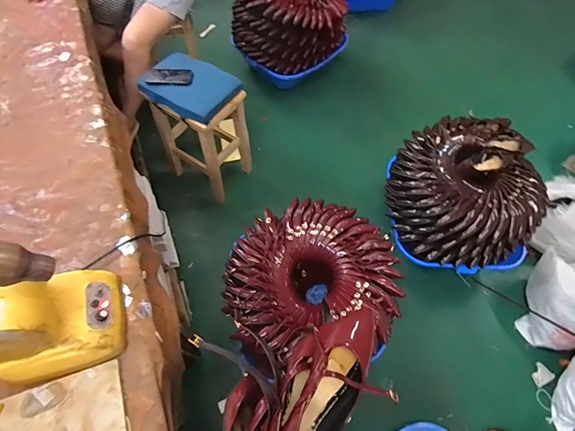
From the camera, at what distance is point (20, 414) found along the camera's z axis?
0.70 meters

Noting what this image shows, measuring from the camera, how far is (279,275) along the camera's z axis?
1.24m

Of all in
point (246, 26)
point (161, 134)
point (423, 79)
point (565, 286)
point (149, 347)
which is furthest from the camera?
point (423, 79)

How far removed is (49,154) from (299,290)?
888 mm

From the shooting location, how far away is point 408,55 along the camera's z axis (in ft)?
7.08

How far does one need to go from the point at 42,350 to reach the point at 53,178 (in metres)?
0.51

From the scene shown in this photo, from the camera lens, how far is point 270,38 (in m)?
1.84

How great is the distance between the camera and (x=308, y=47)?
1.86m

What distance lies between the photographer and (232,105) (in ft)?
4.65

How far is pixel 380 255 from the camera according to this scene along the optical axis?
117.6 cm

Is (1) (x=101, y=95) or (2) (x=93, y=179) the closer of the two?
(2) (x=93, y=179)

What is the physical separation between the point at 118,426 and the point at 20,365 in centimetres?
20.8

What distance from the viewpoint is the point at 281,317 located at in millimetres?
1168

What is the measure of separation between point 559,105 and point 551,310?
4.343 ft

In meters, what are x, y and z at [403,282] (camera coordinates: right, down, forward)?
(0.512, 0.297, 1.614)

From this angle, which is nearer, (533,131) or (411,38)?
(533,131)

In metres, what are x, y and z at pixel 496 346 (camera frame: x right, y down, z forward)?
(0.842, 0.528, 1.454)

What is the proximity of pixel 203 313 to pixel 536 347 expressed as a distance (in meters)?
1.28

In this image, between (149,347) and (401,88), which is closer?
(149,347)

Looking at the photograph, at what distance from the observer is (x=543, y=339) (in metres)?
1.37

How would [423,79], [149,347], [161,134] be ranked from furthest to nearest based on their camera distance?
[423,79] > [161,134] > [149,347]

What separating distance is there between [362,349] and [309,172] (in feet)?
5.89

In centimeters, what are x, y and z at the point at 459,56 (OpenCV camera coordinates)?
(101.7, -93.8, 214.3)
